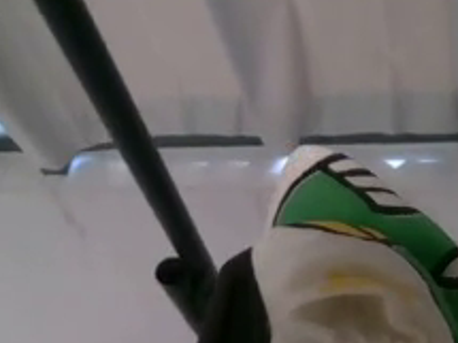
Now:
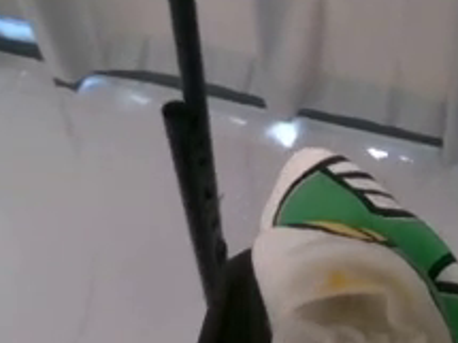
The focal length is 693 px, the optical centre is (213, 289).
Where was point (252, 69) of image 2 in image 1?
[240, 109]
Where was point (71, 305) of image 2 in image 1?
out of view
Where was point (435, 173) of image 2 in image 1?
out of view
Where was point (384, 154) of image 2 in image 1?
[402, 161]
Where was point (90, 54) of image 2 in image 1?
[69, 133]
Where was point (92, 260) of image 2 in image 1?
out of view
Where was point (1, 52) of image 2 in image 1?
out of view
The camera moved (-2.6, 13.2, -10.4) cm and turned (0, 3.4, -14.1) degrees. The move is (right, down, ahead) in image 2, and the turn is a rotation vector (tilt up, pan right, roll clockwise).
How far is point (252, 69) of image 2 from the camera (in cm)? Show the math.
In image 1: (240, 109)
Lens distortion: small
Corrected for the turn = (240, 109) rotated by (0, -3.4, 14.1) degrees = (242, 116)
Shift in y = 116 - 69 = 47 px
Pixels from centre = 116 - 289 = -173 px
Depth = (focal length * move down - pixels from centre * move ahead) / shift = (693 * 13.2 - (-173) * (-10.4)) / 47 = (9147.6 - 1799.2) / 47 = 7348.4 / 47 = 156.3 cm
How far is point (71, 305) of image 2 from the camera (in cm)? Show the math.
In image 1: out of view, so can't triangulate
Estimated depth: about 137.8 cm
